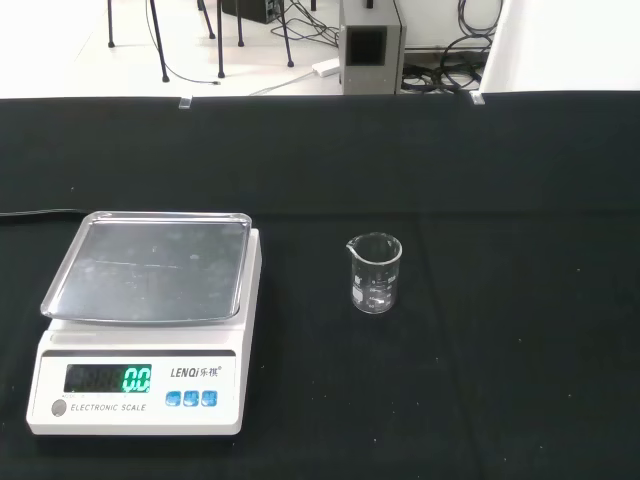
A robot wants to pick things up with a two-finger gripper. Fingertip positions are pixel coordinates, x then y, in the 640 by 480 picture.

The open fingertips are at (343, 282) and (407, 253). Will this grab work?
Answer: Yes

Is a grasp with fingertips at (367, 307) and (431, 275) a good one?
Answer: No

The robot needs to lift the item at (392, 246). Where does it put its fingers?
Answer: [[335, 263], [408, 270]]

